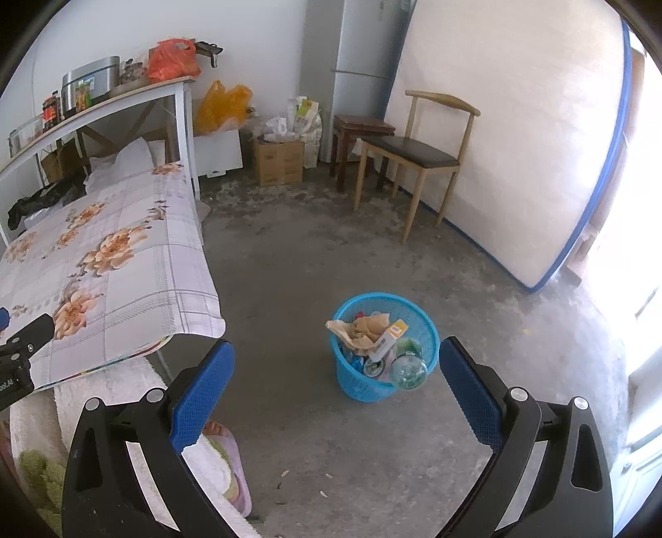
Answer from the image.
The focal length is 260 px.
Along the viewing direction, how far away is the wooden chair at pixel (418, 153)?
97.8 centimetres

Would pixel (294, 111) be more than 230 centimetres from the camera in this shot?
no

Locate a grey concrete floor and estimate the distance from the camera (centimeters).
(290, 265), 97.3 centimetres

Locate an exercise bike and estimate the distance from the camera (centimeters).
exercise bike not visible

